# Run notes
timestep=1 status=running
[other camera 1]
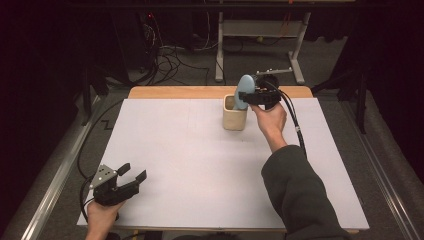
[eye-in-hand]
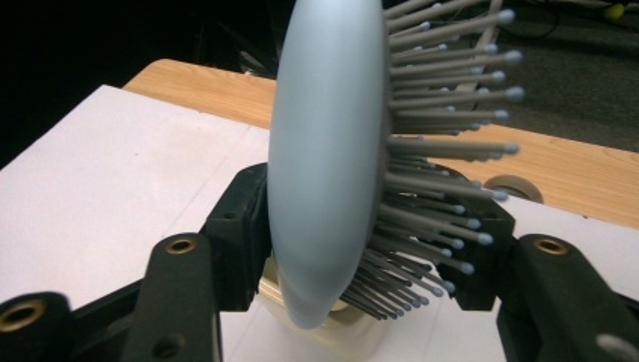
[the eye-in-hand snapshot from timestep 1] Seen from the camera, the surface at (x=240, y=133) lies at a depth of thirty-seven centimetres.
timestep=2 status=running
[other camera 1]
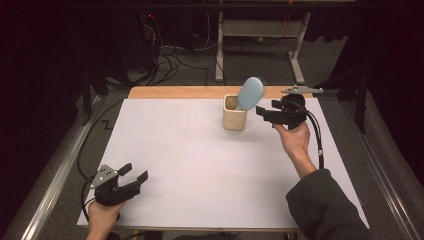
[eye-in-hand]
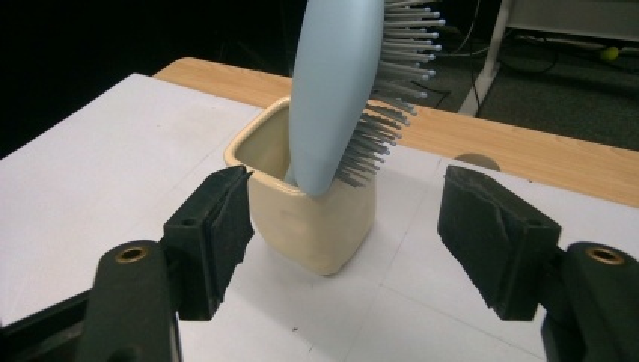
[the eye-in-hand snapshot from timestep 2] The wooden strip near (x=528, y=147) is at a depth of thirty-five centimetres.
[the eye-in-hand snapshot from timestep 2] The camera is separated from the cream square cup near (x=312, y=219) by twenty centimetres.
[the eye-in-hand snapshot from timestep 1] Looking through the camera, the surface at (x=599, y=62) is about one hundred twenty-nine centimetres away.
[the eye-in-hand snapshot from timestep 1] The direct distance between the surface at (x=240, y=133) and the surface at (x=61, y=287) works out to twenty-two centimetres.
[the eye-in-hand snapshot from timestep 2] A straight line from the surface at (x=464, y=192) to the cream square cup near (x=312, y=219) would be twelve centimetres long.
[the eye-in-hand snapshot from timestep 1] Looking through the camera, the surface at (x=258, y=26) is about one hundred forty-six centimetres away.
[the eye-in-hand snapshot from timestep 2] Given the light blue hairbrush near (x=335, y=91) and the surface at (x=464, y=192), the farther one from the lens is the light blue hairbrush near (x=335, y=91).
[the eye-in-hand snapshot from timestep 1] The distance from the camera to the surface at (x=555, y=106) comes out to one hundred nineteen centimetres.
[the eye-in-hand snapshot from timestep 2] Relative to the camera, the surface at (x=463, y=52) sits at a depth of one hundred sixty-eight centimetres.
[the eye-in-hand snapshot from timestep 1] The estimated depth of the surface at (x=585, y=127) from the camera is one hundred eleven centimetres.
